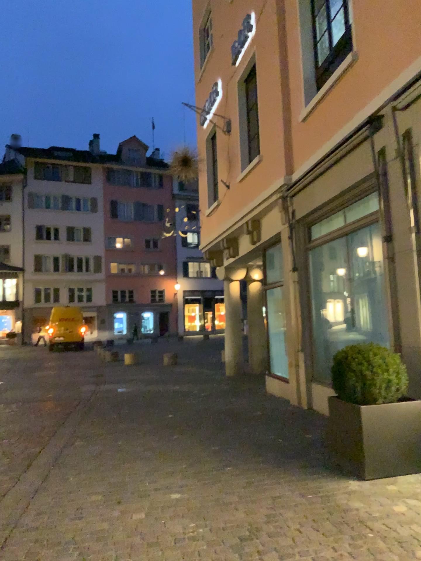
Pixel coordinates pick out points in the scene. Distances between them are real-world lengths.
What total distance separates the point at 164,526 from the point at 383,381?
211 cm

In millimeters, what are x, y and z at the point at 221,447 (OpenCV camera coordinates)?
(125, 1821, 4930)

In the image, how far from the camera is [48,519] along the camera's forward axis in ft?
10.9

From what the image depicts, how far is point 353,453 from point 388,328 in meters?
1.38

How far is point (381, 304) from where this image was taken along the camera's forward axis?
4777mm

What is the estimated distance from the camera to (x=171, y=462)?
449cm

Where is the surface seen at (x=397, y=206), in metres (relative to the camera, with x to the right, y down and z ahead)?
(1.81, -0.66, 4.53)

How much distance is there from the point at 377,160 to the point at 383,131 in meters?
0.28

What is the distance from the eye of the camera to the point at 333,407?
13.8 feet

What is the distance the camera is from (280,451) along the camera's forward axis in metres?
4.63

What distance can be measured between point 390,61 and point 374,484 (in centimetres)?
376

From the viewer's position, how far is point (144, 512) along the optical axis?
10.9 feet

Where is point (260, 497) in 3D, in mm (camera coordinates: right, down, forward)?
(381, 1654, 3467)

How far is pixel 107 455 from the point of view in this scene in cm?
482

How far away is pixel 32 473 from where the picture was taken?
14.3 feet

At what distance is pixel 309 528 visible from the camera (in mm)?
2920
